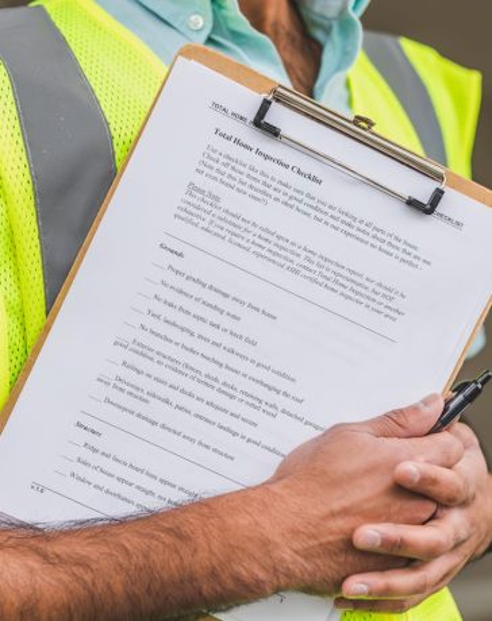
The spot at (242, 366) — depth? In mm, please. 968 mm
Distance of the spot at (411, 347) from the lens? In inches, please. 38.2 in
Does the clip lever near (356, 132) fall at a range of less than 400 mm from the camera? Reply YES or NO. NO
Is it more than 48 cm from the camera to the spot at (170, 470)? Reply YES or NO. YES
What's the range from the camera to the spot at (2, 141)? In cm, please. 98.4 cm
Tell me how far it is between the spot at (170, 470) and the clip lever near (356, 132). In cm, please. 22.3 cm
